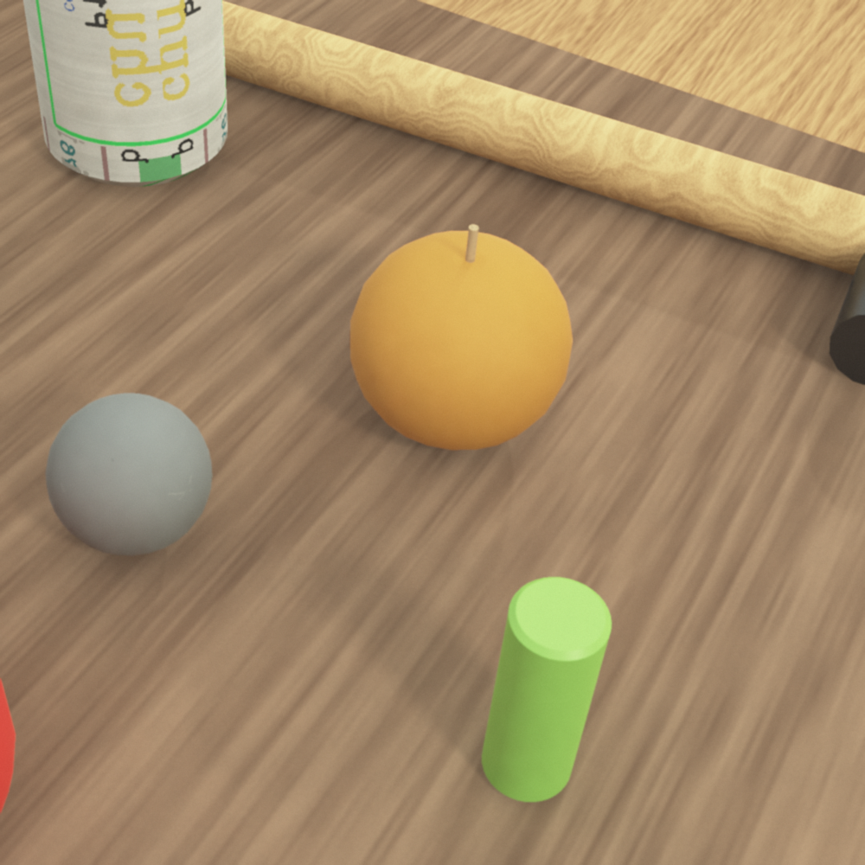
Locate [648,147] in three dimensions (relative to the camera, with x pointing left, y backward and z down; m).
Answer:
(-0.071, -0.441, -0.094)

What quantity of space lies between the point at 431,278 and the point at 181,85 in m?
0.134

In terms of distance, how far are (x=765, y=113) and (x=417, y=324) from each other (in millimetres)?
1681

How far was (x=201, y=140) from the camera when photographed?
1.448 ft

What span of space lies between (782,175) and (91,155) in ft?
0.732

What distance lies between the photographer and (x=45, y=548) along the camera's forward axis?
0.337m

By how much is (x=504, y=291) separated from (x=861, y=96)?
1.775 meters

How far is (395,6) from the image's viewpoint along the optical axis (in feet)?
1.792

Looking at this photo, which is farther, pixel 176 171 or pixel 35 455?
pixel 176 171

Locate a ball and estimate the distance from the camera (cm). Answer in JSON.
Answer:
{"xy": [129, 474], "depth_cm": 31.0}

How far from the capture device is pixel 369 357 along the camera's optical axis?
34.5 centimetres

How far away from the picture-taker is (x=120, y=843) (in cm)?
28.3

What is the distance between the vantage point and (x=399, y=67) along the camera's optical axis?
464 millimetres

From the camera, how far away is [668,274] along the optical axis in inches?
17.09

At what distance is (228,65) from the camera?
485 millimetres

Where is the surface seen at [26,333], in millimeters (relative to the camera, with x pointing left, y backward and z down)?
(119, -392, -29)

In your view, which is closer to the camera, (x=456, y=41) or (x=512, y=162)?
(x=512, y=162)

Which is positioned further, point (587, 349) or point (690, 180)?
point (690, 180)
